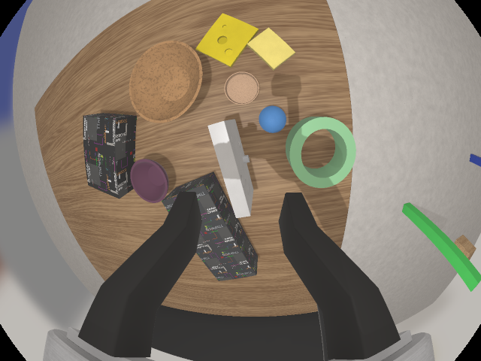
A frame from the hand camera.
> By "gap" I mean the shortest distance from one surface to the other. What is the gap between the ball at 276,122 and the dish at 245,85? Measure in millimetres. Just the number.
23
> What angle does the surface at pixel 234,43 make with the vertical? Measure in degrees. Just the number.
90
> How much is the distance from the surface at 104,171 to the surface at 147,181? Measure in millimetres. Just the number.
99
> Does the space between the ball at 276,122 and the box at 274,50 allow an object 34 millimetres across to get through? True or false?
true
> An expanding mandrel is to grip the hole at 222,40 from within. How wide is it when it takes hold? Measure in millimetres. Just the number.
17
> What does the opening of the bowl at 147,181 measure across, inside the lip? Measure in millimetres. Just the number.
81
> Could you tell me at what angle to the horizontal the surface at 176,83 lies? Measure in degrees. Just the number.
0
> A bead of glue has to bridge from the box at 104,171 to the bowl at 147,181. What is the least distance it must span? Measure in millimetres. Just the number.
17
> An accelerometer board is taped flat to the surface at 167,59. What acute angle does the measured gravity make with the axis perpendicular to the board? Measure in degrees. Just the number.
47
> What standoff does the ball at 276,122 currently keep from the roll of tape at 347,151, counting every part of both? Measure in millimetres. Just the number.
16
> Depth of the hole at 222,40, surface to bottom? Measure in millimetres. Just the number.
6
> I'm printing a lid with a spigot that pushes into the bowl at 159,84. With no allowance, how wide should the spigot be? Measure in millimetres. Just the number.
133
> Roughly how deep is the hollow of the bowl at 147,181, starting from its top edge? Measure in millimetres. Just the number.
33
